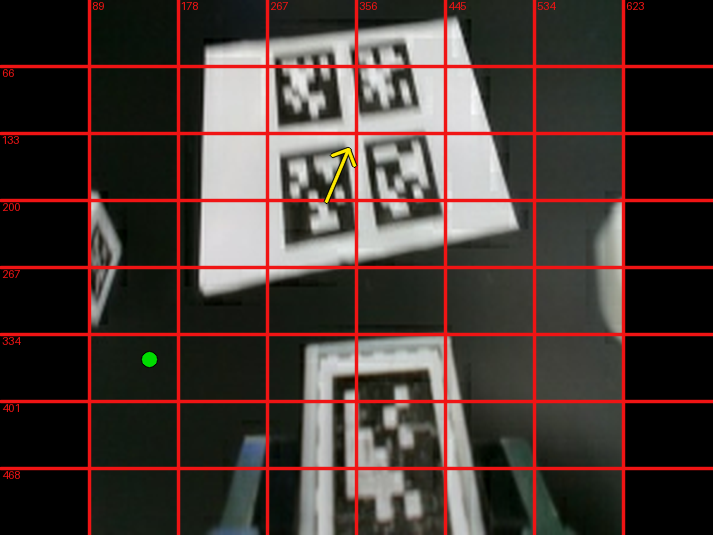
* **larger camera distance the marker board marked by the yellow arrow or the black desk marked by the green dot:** The marker board.
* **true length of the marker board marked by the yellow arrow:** 8.3in.
